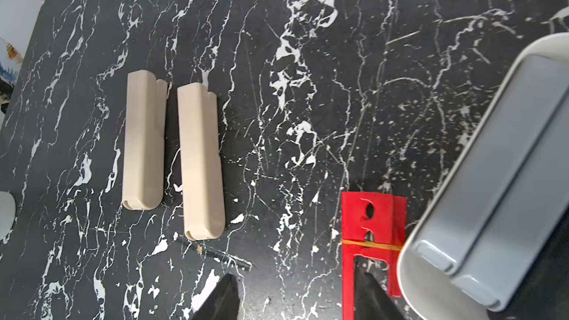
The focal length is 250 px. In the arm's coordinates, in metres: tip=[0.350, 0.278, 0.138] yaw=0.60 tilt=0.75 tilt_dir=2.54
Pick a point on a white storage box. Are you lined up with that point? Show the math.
White storage box: pixel (425, 284)
Where the gripper would land if it went straight down: (344, 243)
Gap right in the picture ≈ 0.055 m
Gap up in the picture ≈ -0.019 m
Picture right, in the arm's axes = (cos(yaw), sin(yaw)) = (cos(0.60), sin(0.60)) = (0.825, 0.565)
Picture up, in the arm's axes = (-sin(yaw), cos(yaw)) = (-0.565, 0.825)
Move = gap right × picture right + gap up × picture up = 0.055 × (0.825, 0.565) + (-0.019) × (-0.565, 0.825) = (0.056, 0.015) m
Target = tip + move = (0.350, 0.278) + (0.056, 0.015) = (0.406, 0.293) m
Distance to move = √(0.056² + 0.015²) = 0.058 m
Lined up (within 0.02 m)? 0.058 ≥ 0.02, so no
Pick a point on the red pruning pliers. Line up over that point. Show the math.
Red pruning pliers: pixel (370, 226)
Where the gripper would land if it went straight down: (344, 243)
Gap right in the picture ≈ 0.020 m
Gap up in the picture ≈ 0.014 m
Picture right, in the arm's axes = (cos(yaw), sin(yaw)) = (cos(0.60), sin(0.60)) = (0.825, 0.565)
Picture up, in the arm's axes = (-sin(yaw), cos(yaw)) = (-0.565, 0.825)
Move = gap right × picture right + gap up × picture up = 0.020 × (0.825, 0.565) + 0.014 × (-0.565, 0.825) = (0.009, 0.023) m
Target = tip + move = (0.350, 0.278) + (0.009, 0.023) = (0.359, 0.301) m
Distance to move = √(0.009² + 0.023²) = 0.025 m
Lined up before the move (within 0.02 m)? 0.025 ≥ 0.02, so no
